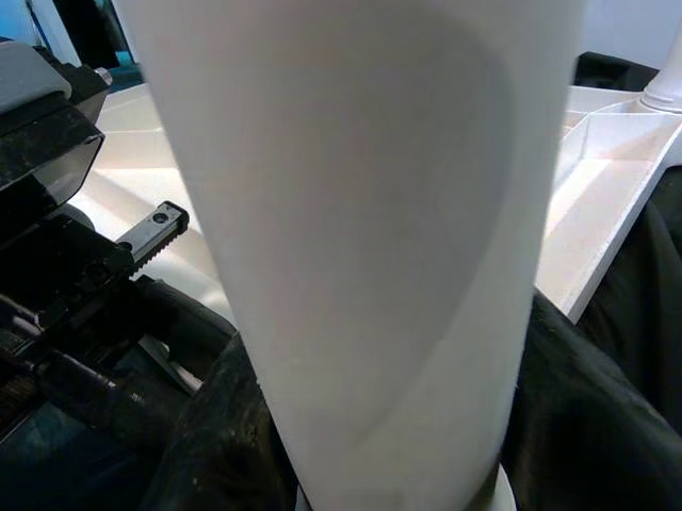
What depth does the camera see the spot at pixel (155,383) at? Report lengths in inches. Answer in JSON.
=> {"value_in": 4.4}
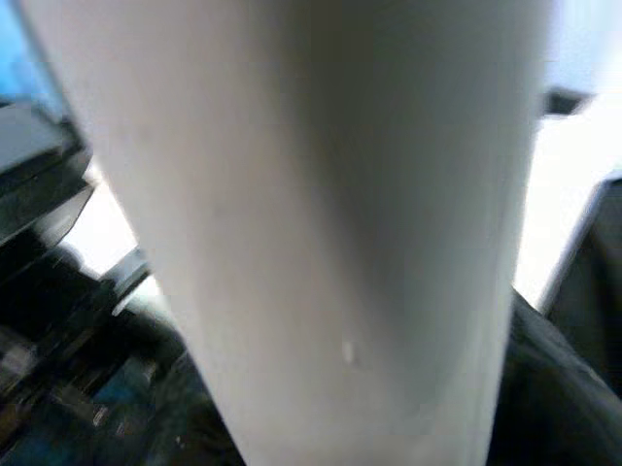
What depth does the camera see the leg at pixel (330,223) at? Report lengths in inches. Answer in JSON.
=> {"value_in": 2.1}
